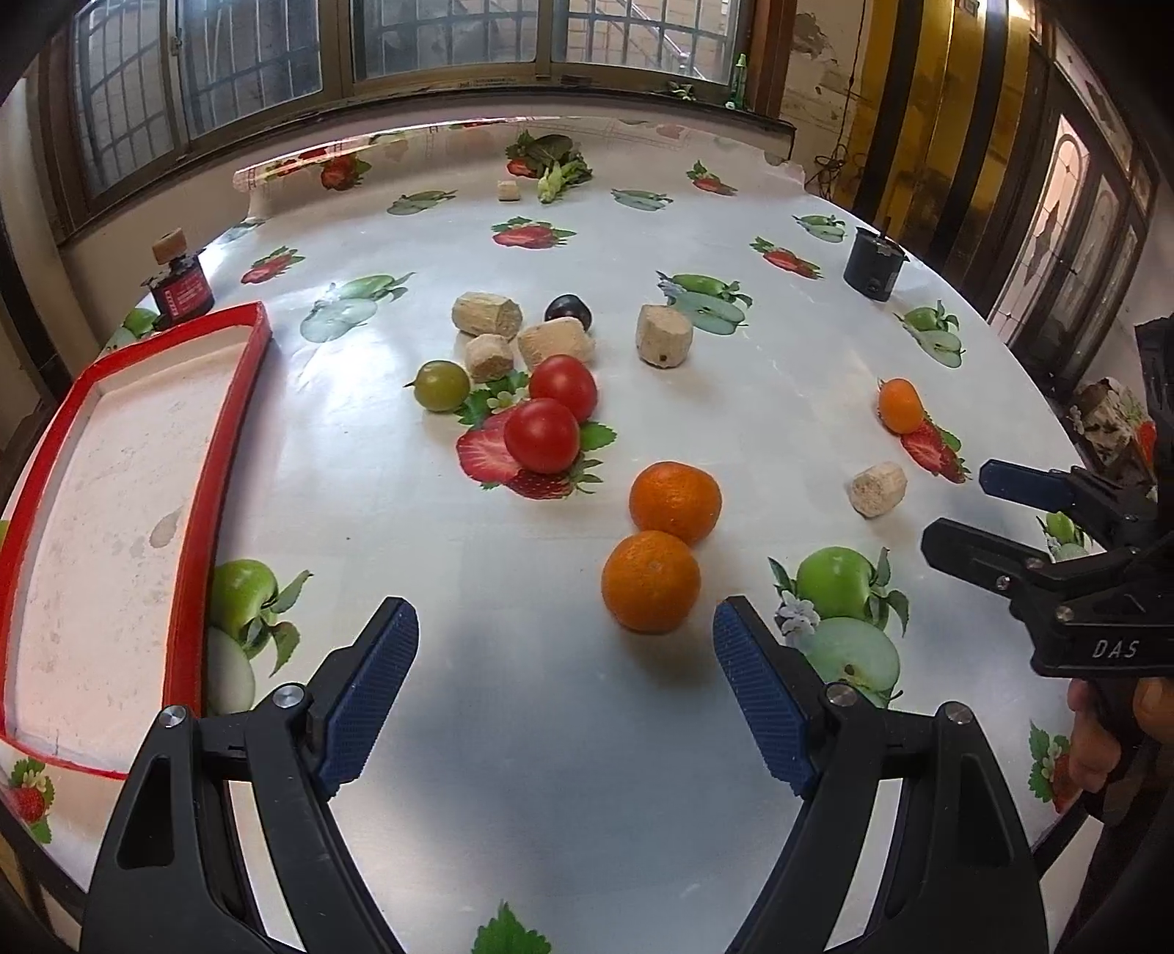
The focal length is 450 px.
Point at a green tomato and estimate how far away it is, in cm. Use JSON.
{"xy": [440, 385], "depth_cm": 21.0}
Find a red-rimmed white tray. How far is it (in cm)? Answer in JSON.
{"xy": [219, 470], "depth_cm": 17.4}
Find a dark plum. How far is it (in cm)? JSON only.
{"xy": [568, 311], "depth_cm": 25.2}
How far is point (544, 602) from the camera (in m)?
0.17
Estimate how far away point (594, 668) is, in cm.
15.1
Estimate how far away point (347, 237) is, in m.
0.38
